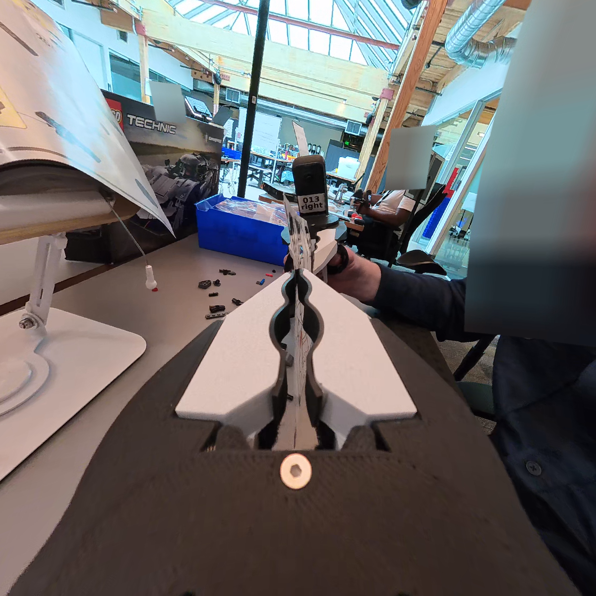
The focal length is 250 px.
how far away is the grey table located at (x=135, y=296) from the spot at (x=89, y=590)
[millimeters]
423
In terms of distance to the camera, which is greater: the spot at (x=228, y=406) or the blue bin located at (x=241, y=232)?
blue bin located at (x=241, y=232)
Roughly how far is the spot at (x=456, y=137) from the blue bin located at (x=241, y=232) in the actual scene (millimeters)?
5903
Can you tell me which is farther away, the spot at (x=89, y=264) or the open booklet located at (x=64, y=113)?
spot at (x=89, y=264)
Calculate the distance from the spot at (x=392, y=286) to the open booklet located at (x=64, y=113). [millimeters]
452
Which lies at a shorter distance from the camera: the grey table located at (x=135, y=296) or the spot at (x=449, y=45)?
grey table located at (x=135, y=296)
